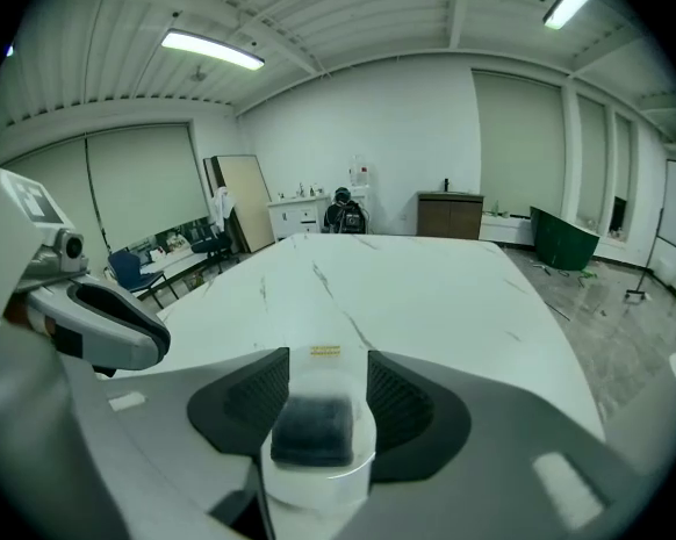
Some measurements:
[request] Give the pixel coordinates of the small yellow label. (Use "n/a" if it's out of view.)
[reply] (325, 351)
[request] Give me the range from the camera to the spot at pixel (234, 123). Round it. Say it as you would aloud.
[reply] two hundred sixty-four centimetres
